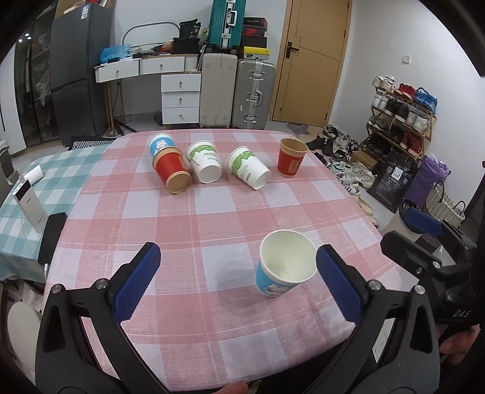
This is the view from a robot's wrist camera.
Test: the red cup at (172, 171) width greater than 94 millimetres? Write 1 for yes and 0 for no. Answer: 0
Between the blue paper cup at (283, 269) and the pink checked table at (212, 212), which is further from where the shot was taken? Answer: pink checked table
